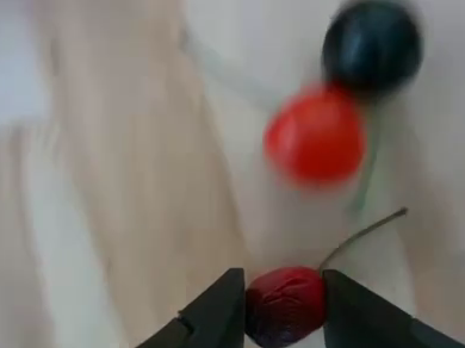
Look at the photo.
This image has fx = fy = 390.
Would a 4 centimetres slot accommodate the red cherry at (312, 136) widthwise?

yes

